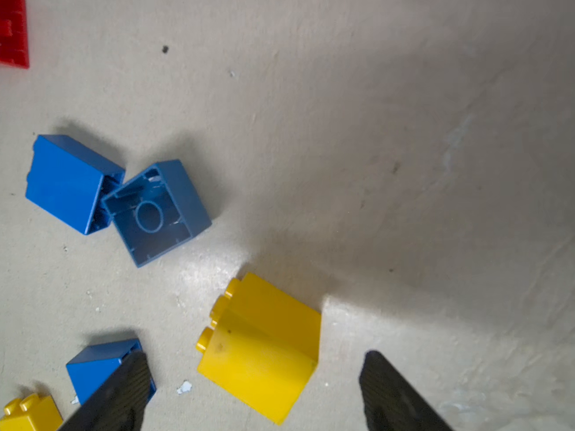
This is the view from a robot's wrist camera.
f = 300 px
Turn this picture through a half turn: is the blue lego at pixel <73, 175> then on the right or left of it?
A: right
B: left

A

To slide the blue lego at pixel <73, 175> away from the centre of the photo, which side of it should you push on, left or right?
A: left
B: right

B

